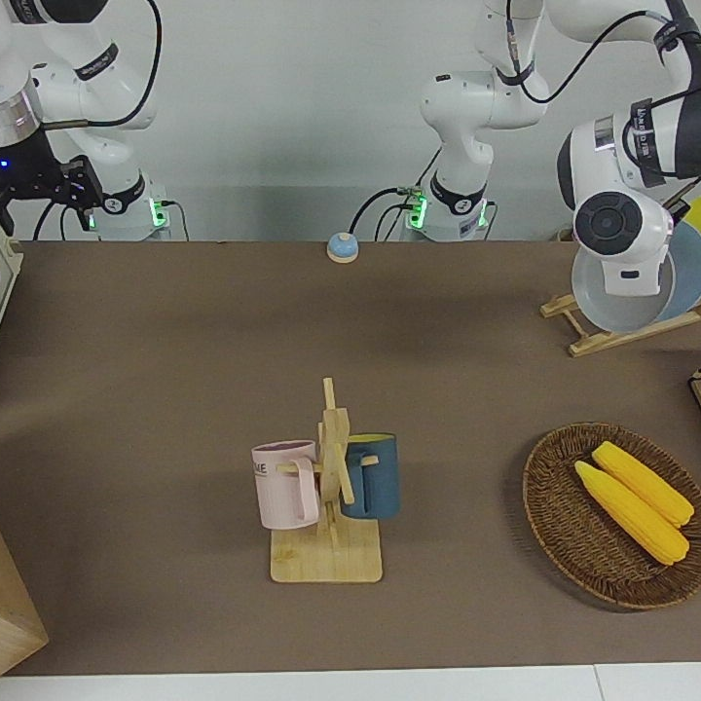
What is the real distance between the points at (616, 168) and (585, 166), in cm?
3.3
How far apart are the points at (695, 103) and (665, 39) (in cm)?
10.3
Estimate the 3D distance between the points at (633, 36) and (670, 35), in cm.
7.4
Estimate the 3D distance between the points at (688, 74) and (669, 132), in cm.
7.3
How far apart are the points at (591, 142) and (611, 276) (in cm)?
19.9
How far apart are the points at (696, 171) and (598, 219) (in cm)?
11.7
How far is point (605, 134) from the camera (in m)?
0.697
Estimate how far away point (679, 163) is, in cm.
66.4
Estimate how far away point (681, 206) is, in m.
0.854
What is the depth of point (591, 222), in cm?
68.6
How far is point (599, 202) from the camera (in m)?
0.676
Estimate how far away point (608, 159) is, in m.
0.690
